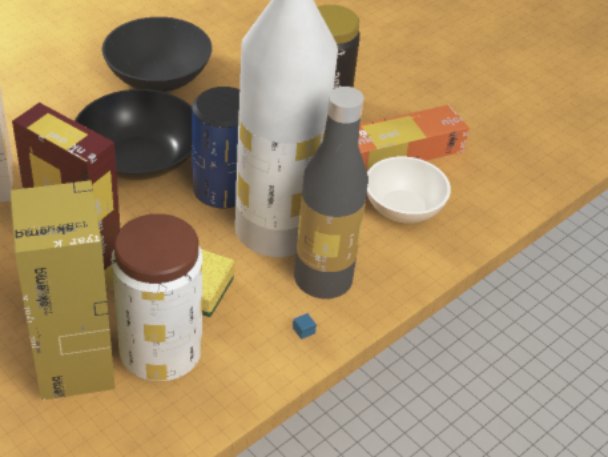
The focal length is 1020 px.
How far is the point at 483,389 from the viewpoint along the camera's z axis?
1977 millimetres

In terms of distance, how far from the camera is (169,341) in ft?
2.940

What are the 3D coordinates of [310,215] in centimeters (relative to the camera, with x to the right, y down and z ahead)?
(0.6, -1.2, 95.7)

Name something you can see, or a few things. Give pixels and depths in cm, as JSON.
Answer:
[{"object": "jar", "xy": [158, 296], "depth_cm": 85.0}, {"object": "block", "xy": [304, 325], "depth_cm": 98.1}, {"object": "bottle", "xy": [333, 201], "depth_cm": 93.3}]

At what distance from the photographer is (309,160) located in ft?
3.216

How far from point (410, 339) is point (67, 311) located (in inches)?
50.61

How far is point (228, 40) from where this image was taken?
1.332 meters

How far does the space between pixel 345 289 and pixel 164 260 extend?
0.246 m

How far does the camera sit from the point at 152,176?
109.4cm

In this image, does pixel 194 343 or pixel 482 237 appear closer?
pixel 194 343

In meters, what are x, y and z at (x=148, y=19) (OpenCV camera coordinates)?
(-0.197, -0.266, 1.280)

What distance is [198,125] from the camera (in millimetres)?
1035

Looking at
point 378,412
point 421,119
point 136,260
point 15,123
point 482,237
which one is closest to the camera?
point 136,260

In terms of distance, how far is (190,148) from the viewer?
113.7 cm

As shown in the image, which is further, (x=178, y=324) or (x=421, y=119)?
(x=421, y=119)

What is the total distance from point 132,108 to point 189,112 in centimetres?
7.3

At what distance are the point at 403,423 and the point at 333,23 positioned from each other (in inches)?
38.34

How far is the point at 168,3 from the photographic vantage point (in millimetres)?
1385
